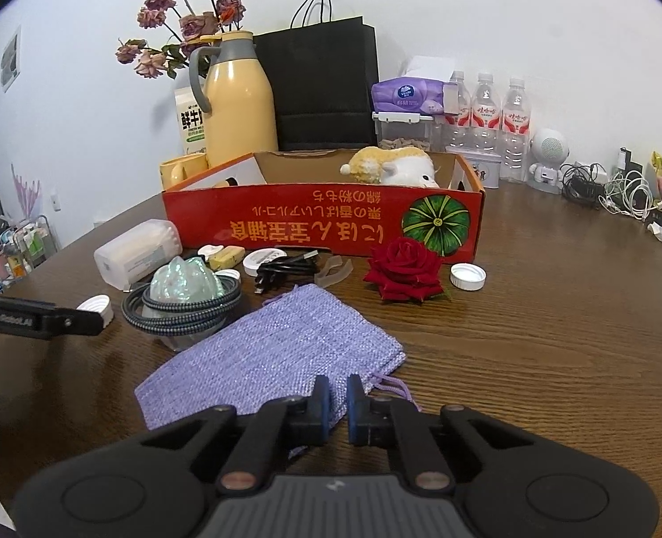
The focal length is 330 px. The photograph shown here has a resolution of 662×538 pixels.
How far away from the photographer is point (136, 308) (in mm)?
199

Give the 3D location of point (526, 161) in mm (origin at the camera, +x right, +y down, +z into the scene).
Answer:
(403, -235, 581)

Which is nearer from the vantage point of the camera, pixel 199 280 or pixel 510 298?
pixel 199 280

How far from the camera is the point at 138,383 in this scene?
0.594ft

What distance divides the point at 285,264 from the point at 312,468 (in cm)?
16.9

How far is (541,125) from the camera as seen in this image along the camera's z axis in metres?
0.554

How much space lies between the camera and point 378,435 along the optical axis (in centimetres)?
8.7

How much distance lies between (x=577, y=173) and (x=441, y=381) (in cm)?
62.4

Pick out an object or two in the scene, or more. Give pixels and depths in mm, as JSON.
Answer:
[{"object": "red cardboard box", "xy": [291, 225], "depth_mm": 309}, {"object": "flat purple woven pouch", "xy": [275, 353], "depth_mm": 165}, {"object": "plush toy", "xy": [394, 167], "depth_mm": 321}, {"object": "iridescent clip", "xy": [181, 296], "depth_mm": 195}]

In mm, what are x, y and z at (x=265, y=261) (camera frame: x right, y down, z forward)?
(-58, -7, 292)

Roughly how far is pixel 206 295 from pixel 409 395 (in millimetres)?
138

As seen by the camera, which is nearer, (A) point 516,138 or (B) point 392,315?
(B) point 392,315

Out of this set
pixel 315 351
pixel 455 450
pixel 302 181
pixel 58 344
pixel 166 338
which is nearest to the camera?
pixel 455 450

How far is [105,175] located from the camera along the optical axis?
1.044 m

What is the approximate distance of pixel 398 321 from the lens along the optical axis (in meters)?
0.221

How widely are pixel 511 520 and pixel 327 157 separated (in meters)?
0.504

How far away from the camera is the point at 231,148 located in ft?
1.803

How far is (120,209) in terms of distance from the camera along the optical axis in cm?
109.1
